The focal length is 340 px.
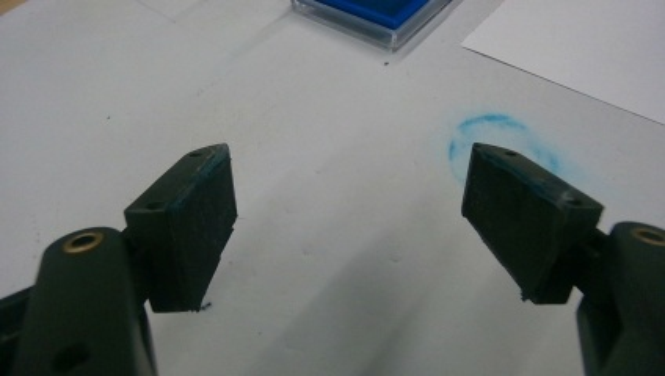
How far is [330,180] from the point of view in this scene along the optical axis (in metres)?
0.158

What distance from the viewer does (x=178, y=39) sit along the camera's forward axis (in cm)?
23.6

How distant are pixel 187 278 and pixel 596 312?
86 mm

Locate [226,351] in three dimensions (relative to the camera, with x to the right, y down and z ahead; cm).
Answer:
(-3.9, 6.0, 12.5)

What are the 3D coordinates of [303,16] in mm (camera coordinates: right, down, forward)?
(-20, -117, 230)

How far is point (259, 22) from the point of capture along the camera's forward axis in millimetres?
234

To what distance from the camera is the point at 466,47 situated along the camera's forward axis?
7.63 inches

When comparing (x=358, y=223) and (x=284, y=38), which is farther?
(x=284, y=38)

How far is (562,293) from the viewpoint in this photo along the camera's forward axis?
79 millimetres

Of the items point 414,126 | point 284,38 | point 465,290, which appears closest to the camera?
point 465,290

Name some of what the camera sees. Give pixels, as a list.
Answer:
- ink ring (491, 137)

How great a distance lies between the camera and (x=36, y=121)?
0.681 feet

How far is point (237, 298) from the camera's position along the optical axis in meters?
0.135

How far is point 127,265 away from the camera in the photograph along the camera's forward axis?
62 millimetres

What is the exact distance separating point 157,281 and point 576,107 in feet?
0.618

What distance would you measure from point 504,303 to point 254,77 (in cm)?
17.4

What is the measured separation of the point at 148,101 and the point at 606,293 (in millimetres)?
228

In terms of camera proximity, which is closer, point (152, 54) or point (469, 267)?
point (469, 267)
